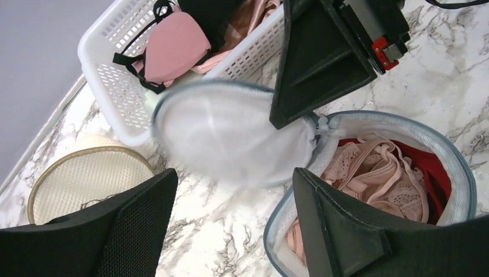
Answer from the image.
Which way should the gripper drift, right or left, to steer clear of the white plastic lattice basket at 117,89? Right.
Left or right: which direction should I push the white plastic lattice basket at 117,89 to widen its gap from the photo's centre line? Left.
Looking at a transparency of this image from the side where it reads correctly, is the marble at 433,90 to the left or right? Right.
